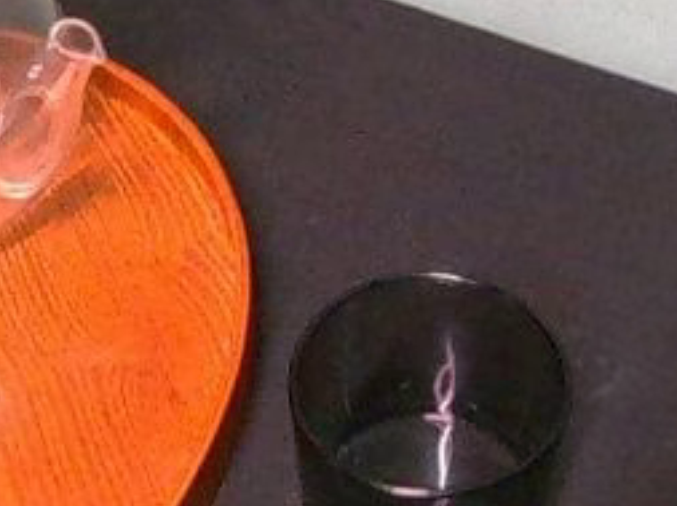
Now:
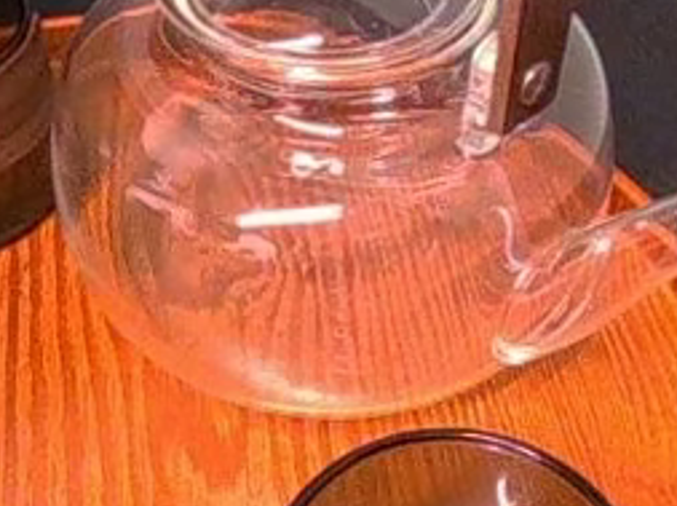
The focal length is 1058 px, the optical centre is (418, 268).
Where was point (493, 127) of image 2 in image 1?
out of view
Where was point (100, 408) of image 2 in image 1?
out of view
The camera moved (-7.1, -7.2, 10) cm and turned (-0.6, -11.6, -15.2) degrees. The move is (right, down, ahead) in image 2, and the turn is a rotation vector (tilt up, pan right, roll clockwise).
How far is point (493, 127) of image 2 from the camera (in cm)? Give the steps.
In image 1: out of view, so can't triangulate
Depth by eye ≈ 21.7 cm
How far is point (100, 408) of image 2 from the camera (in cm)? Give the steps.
In image 1: out of view, so can't triangulate
Depth by eye ≈ 27.1 cm
